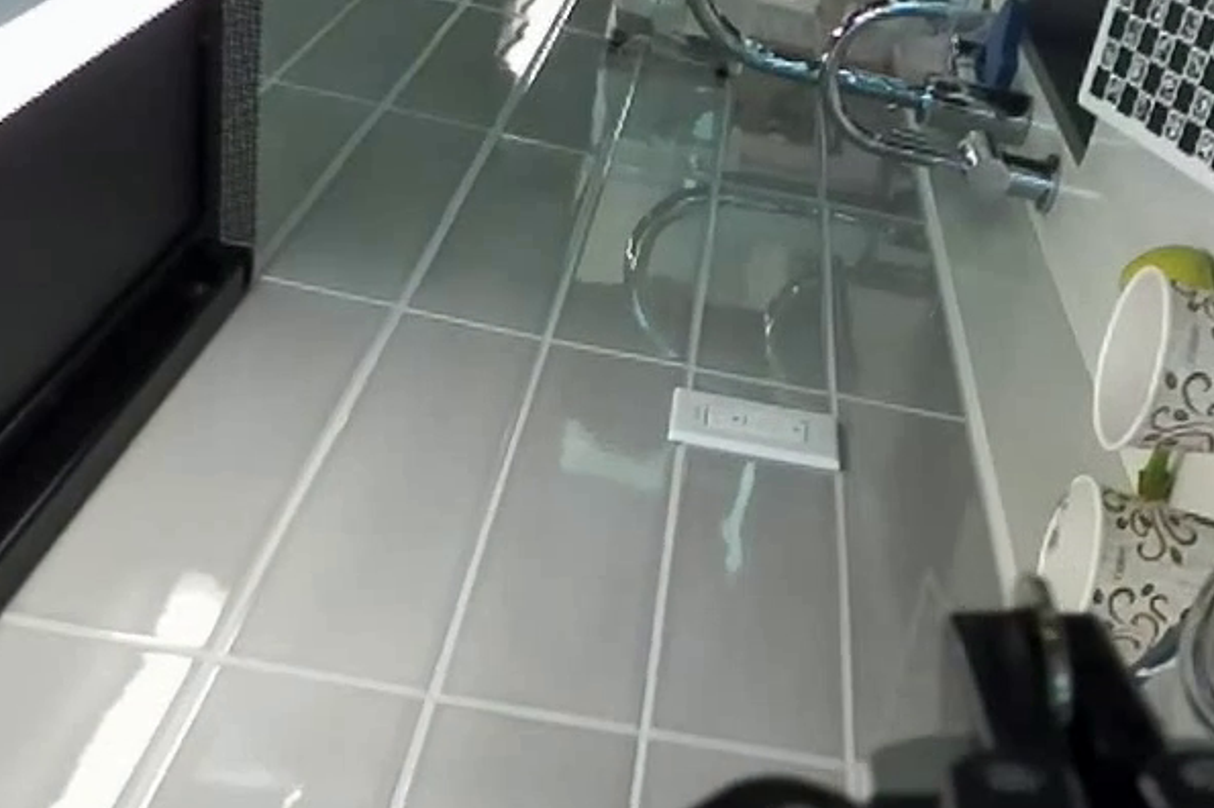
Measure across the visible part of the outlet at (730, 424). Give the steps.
Actual size ≈ 11.4 cm
Edges: (671, 414), (838, 445)
Size in the image = √((838 − 671)² + (445 − 414)²) = 170 px
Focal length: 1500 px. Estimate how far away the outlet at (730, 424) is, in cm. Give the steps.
Distance = focal length × actual size ÷ size in the image = 1500 × 11.4 ÷ 170 = 100.6 cm
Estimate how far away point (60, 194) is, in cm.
73.1
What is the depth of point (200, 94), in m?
0.913
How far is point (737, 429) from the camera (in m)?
0.996
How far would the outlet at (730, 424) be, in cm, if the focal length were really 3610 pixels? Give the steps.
Distance = focal length × actual size ÷ size in the image = 3610 × 11.4 ÷ 170 = 242.1 cm
